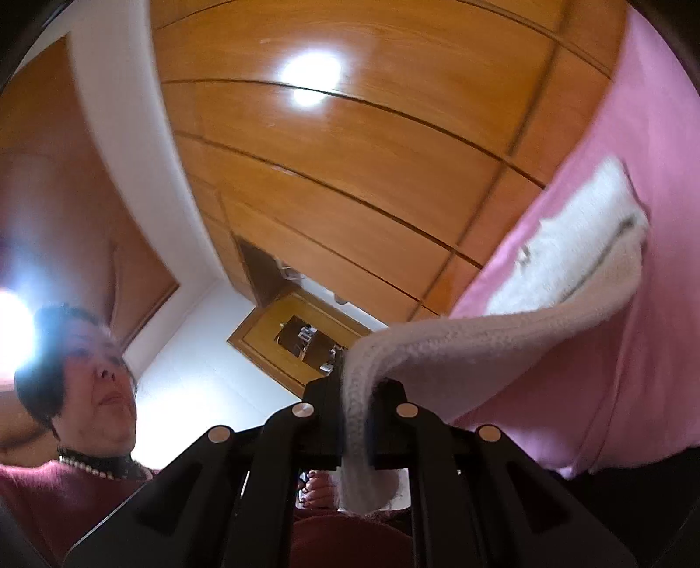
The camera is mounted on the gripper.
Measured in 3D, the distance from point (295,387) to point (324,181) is 6.5 feet.
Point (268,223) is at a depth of 4.2 feet.
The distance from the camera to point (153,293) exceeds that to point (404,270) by 3.3 feet.
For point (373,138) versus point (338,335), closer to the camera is point (373,138).
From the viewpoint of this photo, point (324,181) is 2.9 feet away.
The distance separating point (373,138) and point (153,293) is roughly 7.7 feet.
